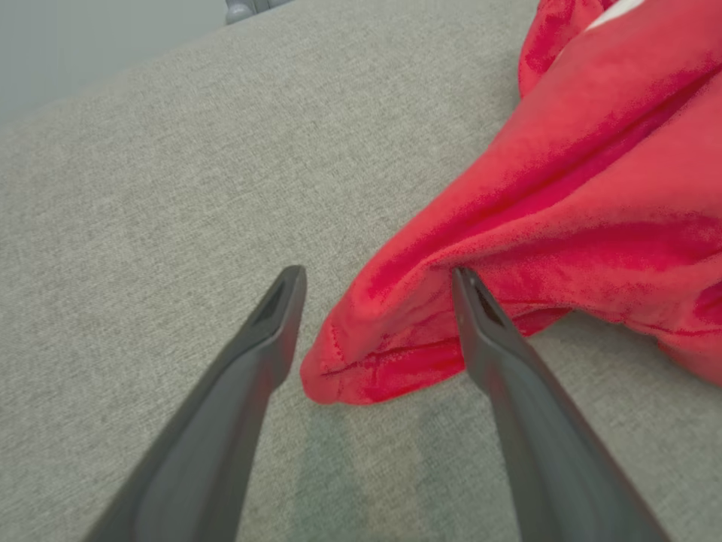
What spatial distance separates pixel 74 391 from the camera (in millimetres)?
137

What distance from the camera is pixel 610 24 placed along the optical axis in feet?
0.373

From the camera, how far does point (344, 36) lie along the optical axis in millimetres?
220

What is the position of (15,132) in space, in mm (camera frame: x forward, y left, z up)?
(218, 213, 85)

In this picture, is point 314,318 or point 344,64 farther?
point 344,64

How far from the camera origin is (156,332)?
14.4 cm

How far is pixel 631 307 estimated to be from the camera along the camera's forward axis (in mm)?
92

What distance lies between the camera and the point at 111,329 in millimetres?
146

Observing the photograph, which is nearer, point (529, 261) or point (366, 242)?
point (529, 261)

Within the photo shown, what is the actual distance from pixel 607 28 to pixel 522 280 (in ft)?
0.294

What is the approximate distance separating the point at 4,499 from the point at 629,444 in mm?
213

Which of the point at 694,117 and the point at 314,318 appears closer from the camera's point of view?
the point at 694,117

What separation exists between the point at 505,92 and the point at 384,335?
0.149 m

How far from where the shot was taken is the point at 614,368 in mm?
126

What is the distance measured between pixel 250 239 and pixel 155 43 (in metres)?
0.486

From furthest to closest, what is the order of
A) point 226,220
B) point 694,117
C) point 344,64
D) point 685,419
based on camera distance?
point 344,64 → point 226,220 → point 685,419 → point 694,117

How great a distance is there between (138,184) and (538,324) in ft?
0.616

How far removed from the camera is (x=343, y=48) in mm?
213

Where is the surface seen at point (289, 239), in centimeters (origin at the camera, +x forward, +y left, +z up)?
(15.6, 3.0, 1.4)

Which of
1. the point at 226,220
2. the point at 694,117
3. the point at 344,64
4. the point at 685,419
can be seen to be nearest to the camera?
the point at 694,117

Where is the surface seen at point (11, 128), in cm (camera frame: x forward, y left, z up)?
(22.1, 21.9, 8.9)

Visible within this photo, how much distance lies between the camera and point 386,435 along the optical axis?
4.82 inches

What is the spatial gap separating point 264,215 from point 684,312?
0.150m
